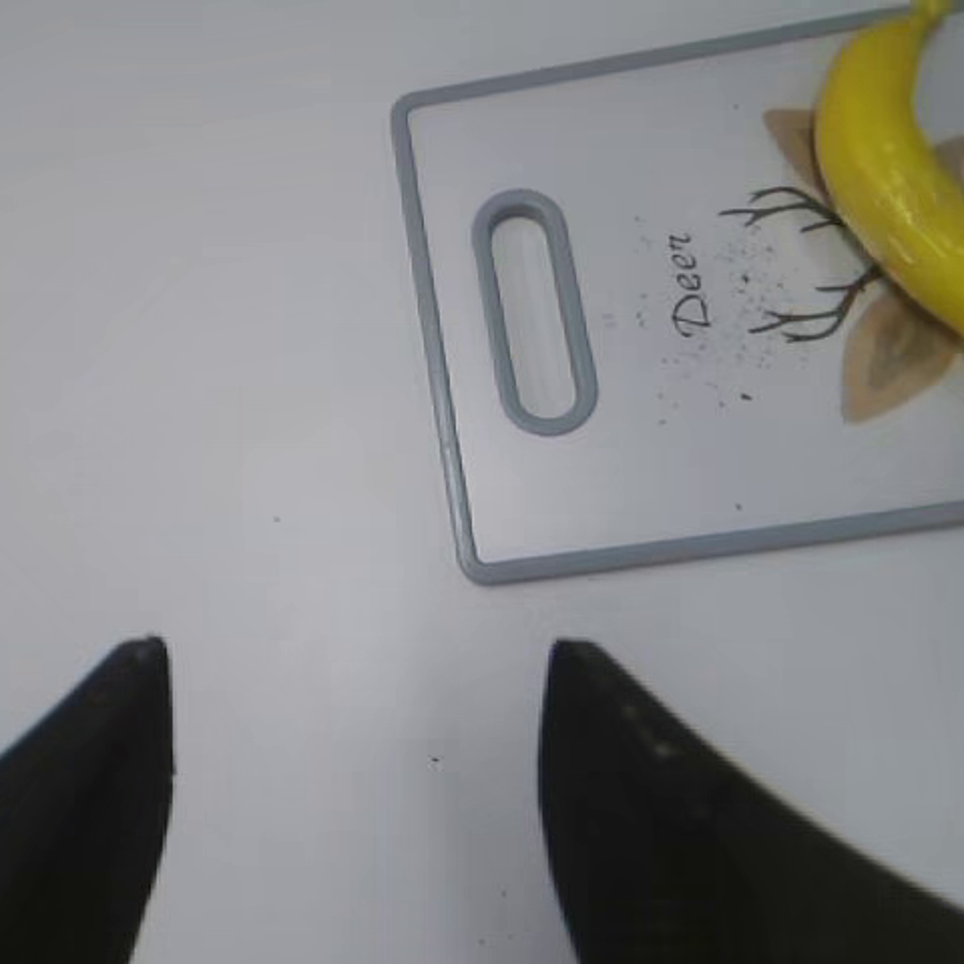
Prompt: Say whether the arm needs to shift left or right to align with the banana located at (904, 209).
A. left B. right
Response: B

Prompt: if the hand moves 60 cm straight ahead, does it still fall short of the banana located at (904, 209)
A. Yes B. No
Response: B

